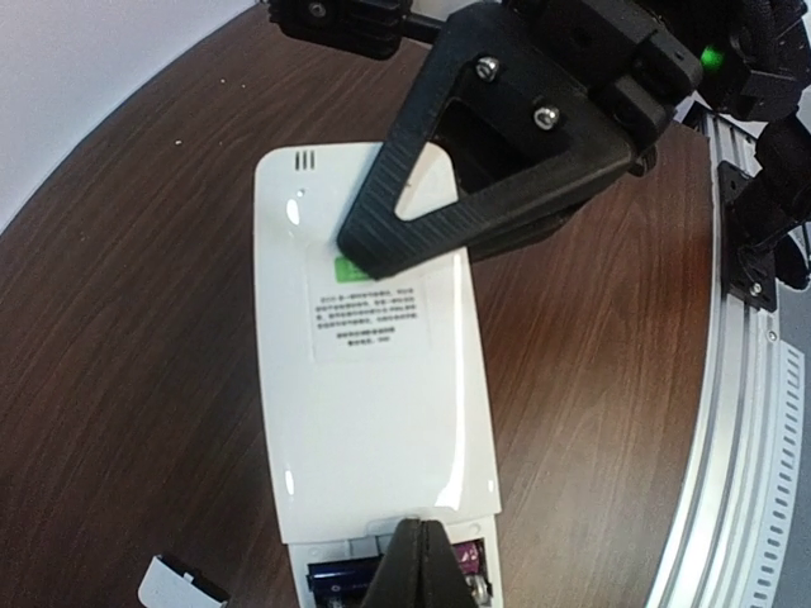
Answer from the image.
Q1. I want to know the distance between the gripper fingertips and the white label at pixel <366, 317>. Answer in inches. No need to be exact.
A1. 2 in

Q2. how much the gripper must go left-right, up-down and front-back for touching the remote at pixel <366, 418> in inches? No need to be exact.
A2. Left by 0 in, up by 1 in, forward by 1 in

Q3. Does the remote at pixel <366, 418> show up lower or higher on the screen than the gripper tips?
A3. Higher

